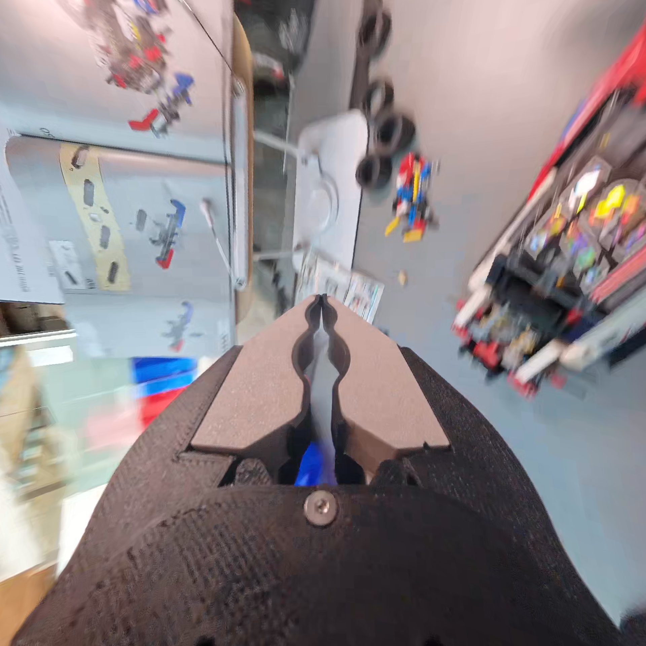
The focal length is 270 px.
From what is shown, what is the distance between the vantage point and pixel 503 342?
0.235m

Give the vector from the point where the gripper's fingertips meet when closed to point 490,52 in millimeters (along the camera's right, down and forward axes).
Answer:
(144, -218, 80)

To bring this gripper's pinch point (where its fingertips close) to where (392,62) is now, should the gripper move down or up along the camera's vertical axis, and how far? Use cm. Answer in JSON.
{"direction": "up", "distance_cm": 27.8}

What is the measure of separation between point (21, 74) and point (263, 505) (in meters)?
0.381

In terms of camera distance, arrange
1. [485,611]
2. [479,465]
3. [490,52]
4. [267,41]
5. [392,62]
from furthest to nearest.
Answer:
[267,41], [392,62], [490,52], [479,465], [485,611]

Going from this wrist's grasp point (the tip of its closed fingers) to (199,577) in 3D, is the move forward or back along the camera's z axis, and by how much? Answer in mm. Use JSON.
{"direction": "back", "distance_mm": 111}

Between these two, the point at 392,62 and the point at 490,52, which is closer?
the point at 490,52

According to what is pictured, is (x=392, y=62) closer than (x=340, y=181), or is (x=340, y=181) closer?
(x=392, y=62)

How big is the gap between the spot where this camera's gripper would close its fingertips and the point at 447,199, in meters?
0.218

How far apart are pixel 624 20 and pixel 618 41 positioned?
1.0 cm

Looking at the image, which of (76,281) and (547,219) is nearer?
(547,219)

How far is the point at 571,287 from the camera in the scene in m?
0.167

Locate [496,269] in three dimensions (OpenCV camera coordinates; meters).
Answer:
(0.131, -0.040, 0.205)

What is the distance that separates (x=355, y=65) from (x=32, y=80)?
332mm

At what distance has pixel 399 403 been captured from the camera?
0.248 feet

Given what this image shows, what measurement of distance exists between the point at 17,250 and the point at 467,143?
1.582 feet

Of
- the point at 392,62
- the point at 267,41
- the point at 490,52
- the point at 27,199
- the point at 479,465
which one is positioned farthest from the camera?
the point at 267,41

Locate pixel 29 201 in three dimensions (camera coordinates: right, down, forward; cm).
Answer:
(-28.4, -11.7, 26.2)

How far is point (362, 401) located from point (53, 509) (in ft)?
21.559

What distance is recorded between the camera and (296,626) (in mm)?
38

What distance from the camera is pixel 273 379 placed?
8.3 cm

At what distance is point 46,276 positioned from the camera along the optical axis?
0.308 metres

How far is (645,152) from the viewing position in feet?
0.453

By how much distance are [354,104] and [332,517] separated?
447mm

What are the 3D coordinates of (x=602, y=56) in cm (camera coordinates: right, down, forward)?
(19.1, -18.1, 18.5)

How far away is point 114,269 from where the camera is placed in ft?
1.021

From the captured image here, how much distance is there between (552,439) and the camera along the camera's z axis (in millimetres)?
241
